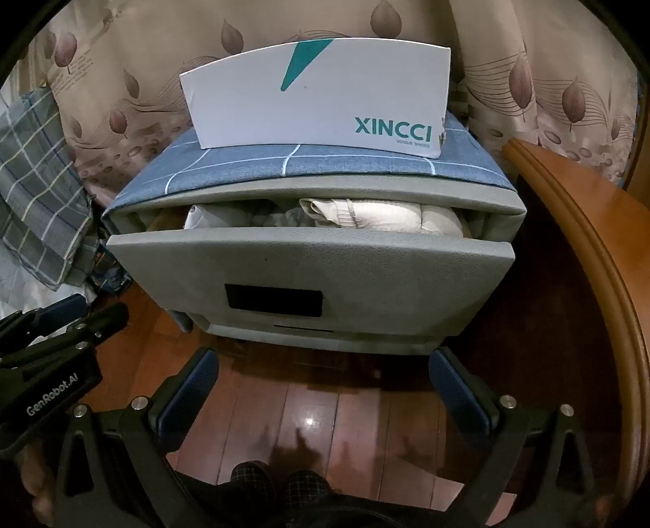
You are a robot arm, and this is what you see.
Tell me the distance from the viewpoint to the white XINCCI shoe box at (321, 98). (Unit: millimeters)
~191mm
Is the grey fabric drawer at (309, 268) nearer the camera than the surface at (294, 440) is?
yes
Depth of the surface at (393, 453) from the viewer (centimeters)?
~40.0cm
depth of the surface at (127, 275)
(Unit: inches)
~28.6in
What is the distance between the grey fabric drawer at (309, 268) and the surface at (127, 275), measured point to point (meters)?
~0.894m
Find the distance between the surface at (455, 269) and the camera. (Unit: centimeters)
~18.5cm
